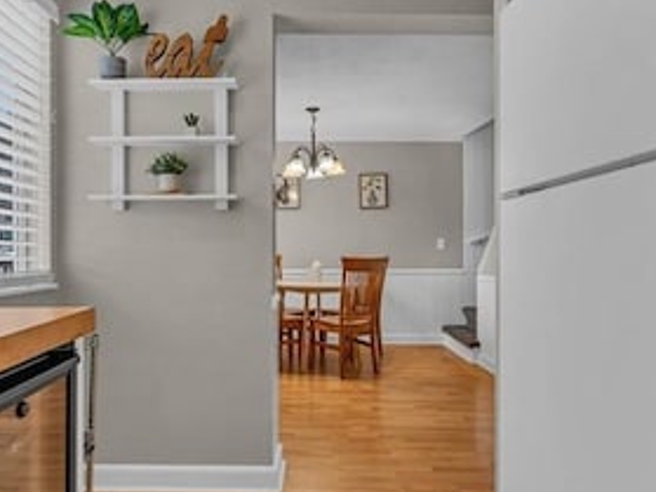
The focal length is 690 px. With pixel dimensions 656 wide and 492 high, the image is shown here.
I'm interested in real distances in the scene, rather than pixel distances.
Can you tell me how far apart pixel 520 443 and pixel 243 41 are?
7.25 ft

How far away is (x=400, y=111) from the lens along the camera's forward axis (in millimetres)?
6692

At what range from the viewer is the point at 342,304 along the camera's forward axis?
20.1 ft

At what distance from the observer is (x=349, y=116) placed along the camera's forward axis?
6898mm

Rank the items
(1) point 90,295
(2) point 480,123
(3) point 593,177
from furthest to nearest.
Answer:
(2) point 480,123 → (1) point 90,295 → (3) point 593,177

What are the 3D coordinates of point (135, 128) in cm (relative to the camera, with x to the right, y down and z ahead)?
(-88, -53, 309)

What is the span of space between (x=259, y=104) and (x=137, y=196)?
2.23 feet

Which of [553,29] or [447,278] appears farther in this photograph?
[447,278]

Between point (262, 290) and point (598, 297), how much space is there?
2.12 m

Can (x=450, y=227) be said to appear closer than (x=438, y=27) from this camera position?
No

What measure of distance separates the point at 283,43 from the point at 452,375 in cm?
317

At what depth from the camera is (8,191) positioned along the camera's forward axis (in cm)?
266

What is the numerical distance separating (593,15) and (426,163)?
721cm

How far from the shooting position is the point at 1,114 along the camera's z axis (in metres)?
2.55

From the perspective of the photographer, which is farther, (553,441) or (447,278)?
(447,278)

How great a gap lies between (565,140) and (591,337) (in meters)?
0.36

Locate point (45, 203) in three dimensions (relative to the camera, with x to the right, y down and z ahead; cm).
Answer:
(-126, -19, 301)

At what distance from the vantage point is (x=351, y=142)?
8276 millimetres

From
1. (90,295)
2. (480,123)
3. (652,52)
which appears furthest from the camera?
(480,123)

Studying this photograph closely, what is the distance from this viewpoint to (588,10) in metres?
1.16

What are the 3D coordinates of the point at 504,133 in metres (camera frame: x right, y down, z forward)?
(0.42, -0.27, 1.71)

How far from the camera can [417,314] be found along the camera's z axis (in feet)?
26.8

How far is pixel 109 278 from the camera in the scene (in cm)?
310
